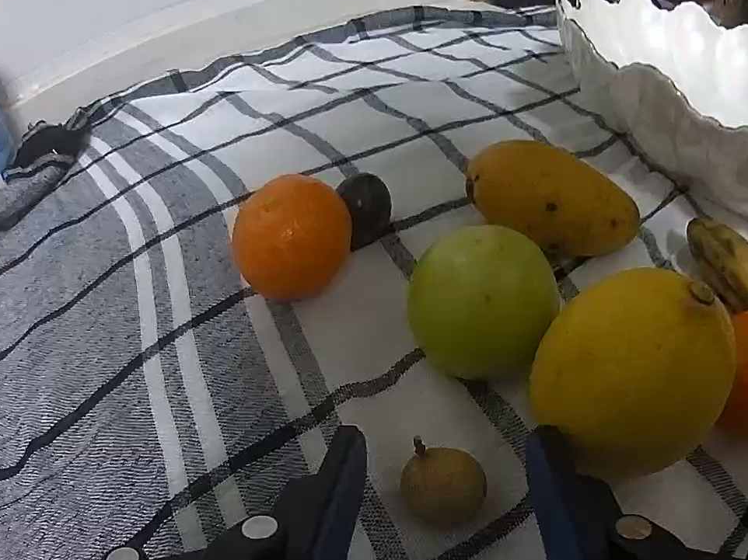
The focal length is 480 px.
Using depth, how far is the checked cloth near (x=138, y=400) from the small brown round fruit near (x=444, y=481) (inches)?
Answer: 4.5 inches
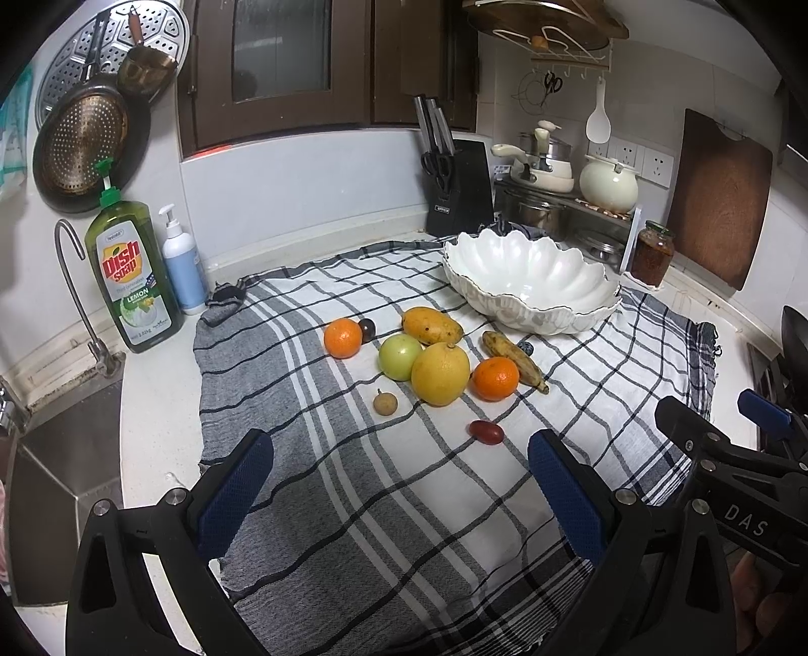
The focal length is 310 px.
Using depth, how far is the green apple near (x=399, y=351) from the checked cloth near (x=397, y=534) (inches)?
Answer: 7.0 inches
